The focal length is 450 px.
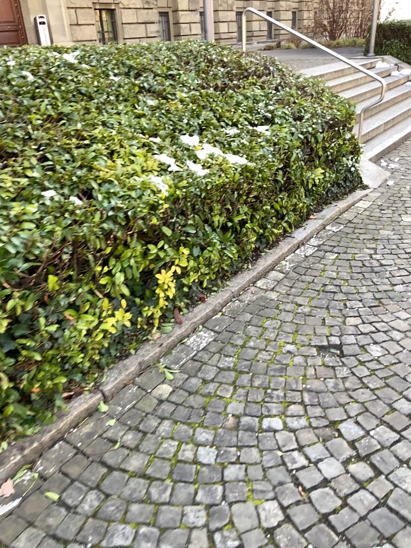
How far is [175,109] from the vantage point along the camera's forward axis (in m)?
3.31

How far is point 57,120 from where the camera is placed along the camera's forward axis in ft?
8.60

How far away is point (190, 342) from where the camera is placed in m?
2.61

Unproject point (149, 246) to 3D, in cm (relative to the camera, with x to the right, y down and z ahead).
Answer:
(-30, -12, 250)

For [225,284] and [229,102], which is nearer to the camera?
[225,284]

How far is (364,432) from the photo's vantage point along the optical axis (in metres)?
1.93

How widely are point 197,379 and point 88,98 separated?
1910 mm

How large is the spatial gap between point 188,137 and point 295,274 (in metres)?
1.24

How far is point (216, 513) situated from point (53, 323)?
1.05 metres

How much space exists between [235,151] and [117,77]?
104cm

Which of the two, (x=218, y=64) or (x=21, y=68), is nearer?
(x=21, y=68)

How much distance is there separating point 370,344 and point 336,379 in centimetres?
35

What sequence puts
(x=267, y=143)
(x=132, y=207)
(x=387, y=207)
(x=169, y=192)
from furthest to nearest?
(x=387, y=207)
(x=267, y=143)
(x=169, y=192)
(x=132, y=207)

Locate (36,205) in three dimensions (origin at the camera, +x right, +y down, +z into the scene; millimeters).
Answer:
(-771, -287, 2072)

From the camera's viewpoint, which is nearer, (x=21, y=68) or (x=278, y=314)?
(x=278, y=314)

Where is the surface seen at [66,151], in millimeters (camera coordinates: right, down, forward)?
(-744, -624, 2432)

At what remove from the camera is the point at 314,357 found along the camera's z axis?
2.43m

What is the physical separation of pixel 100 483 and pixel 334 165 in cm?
364

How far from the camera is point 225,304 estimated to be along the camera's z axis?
116 inches

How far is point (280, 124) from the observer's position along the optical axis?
378 centimetres

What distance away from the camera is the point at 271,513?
5.34 ft

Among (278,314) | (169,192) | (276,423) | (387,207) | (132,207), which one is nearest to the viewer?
(276,423)

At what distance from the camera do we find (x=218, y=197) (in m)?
3.00
